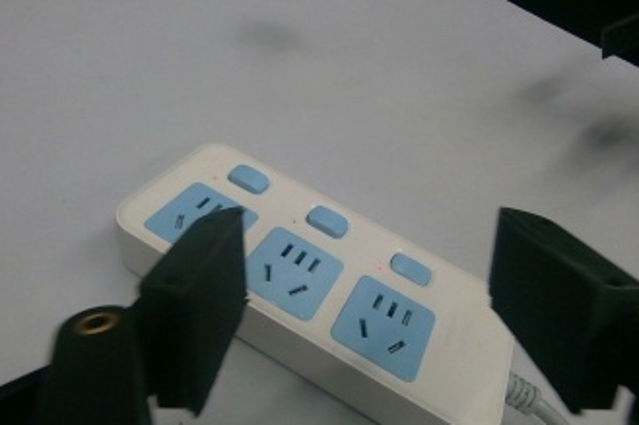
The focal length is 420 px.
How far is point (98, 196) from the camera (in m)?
0.208
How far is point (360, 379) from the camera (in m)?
0.150
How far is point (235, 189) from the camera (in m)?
0.192
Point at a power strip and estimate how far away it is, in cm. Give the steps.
Position in the image: (368, 313)
Edges: (152, 182), (504, 397)
Size in pixels = √((504 − 152)² + (397 − 182)²) = 412 px
True size ≈ 16.4 cm
Distance from the camera = focal length × true size / size in pixels = 420 × 16.4 / 412 = 16.7 cm
